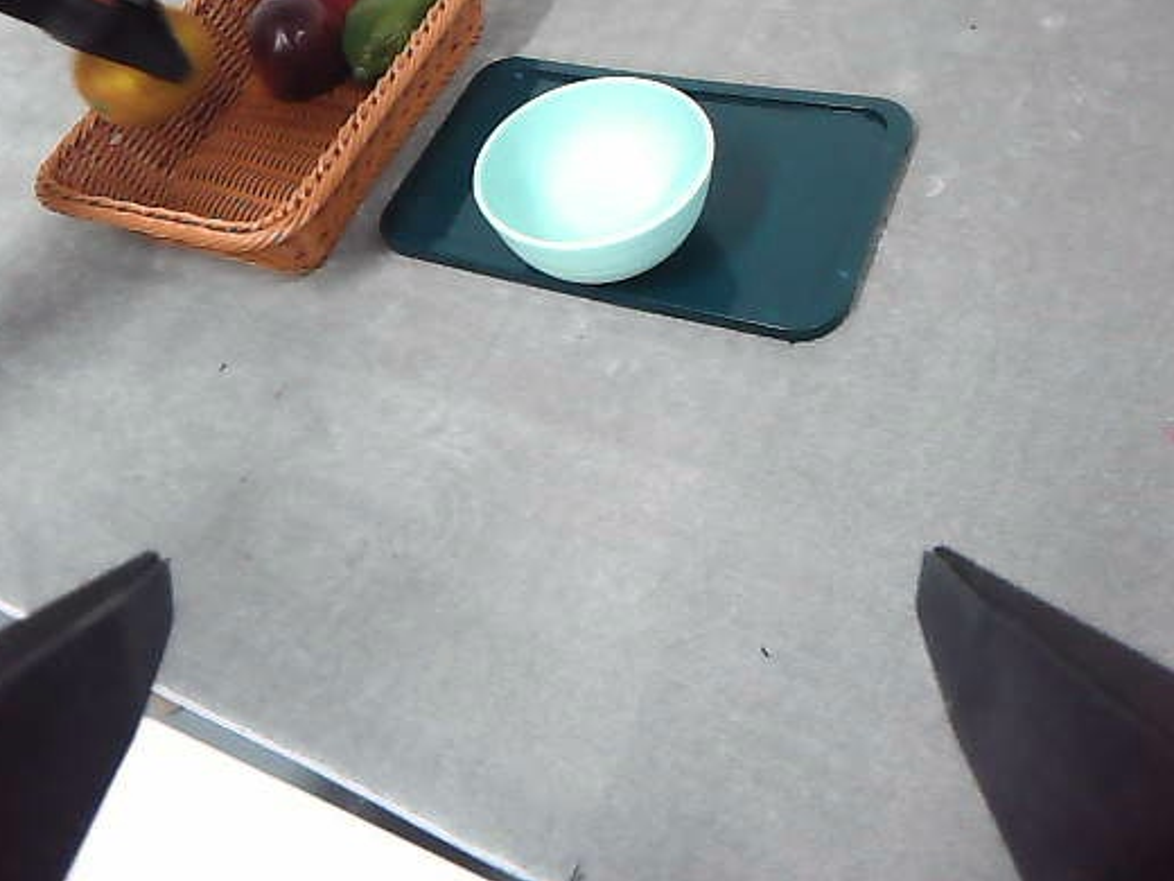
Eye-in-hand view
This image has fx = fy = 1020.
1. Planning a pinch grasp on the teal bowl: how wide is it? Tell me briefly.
Looks like 12 cm.
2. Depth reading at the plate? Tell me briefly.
Depth: 52 cm.
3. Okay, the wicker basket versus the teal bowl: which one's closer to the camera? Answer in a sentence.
The teal bowl is closer to the camera.
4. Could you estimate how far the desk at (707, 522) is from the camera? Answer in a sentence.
The depth is 44 cm.
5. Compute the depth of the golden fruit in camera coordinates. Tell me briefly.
Somewhere near 57 cm.
